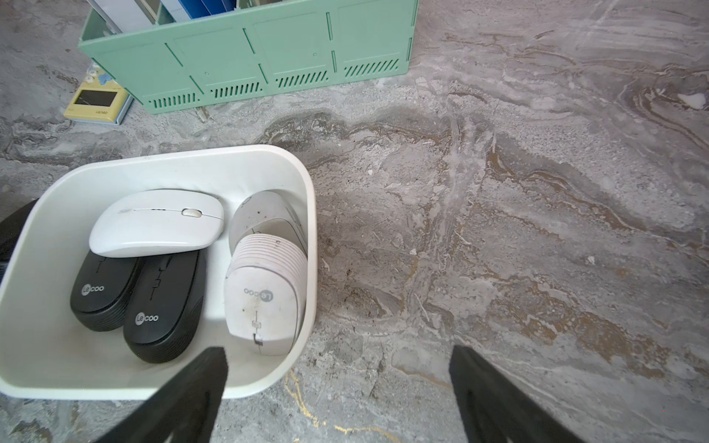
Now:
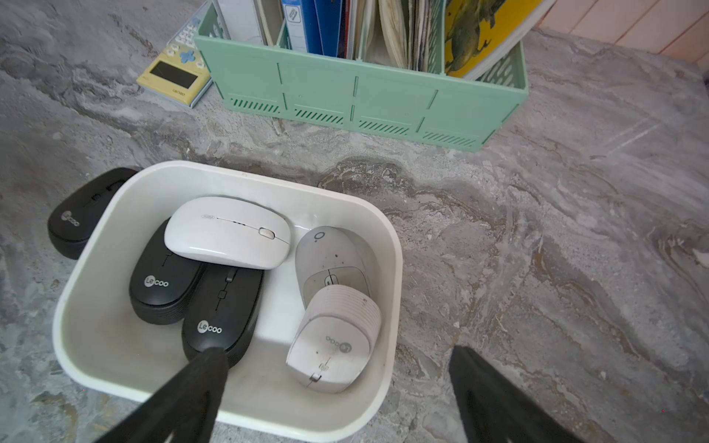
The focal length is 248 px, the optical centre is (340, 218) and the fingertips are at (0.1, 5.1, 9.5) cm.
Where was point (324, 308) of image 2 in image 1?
[236, 261]
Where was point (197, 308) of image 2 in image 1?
[135, 303]
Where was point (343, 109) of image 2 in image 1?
[254, 72]
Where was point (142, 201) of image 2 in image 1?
[67, 214]
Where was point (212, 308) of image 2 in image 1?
[147, 298]
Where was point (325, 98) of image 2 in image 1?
[231, 66]
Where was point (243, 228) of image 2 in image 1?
[164, 213]
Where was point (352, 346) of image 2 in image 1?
[273, 292]
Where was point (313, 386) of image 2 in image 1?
[263, 351]
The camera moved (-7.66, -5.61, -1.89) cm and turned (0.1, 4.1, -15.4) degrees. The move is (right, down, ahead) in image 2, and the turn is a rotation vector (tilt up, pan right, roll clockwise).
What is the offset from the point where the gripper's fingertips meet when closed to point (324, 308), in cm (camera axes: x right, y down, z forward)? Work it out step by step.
Same point in image 1: (236, 261)
Lens distortion: small
With the camera's turn undone = (236, 261) rotated by (-0.1, -4.1, 15.4) degrees = (206, 230)
Disparity in x = 206 - 324 = -118 px
Pixels from centre = 206 - 340 = -134 px
Depth = (focal length * move right - pixels from centre * move ahead) / disparity = (248 * (-7.66) - (-134) * (-1.89)) / (-118) = (-1899.68 - 253.26) / (-118) = -2152.94 / (-118) = 18.2 cm
Right of the camera: about -1.1 cm
Down from the camera: about 6.1 cm
Offset = (right, down, depth) - fingertips = (-1.1, 6.1, 18.2) - (0.1, 5.1, 9.5) = (-1.2, 1.0, 8.7) cm
Between the fingers? no
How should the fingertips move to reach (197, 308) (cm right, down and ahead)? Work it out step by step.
Same point in image 1: (135, 303)
Lens distortion: small
With the camera's turn undone = (135, 303) rotated by (-0.1, -4.1, 15.4) degrees = (86, 245)
Disparity in x = 86 - 197 = -111 px
Pixels from centre = 86 - 340 = -254 px
Depth = (focal length * move right - pixels from centre * move ahead) / disparity = (248 * (-7.66) - (-254) * (-1.89)) / (-111) = (-1899.68 - 480.06) / (-111) = -2379.74 / (-111) = 21.4 cm
Right of the camera: about -12.3 cm
Down from the camera: about 7.3 cm
Offset = (right, down, depth) - fingertips = (-12.3, 7.3, 21.4) - (0.1, 5.1, 9.5) = (-12.4, 2.2, 11.9) cm
Between the fingers? no
